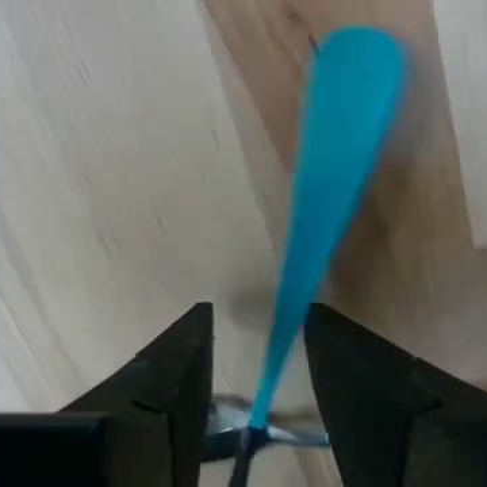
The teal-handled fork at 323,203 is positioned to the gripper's right.
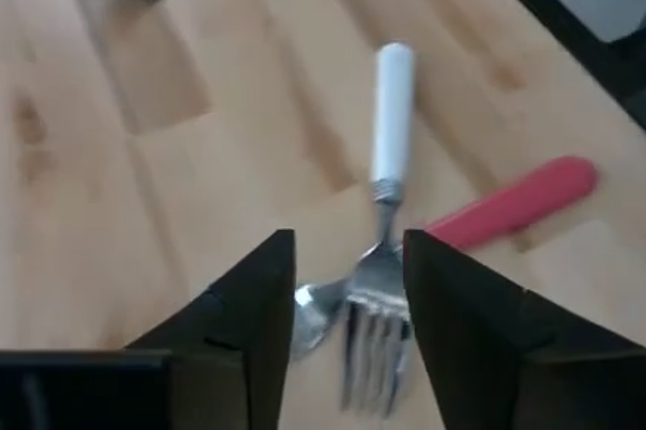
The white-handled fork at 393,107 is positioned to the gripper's right.
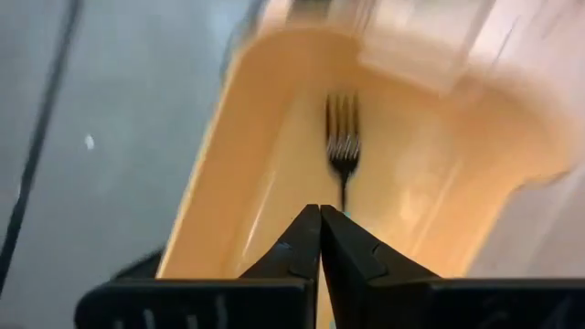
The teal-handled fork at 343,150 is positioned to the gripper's right.
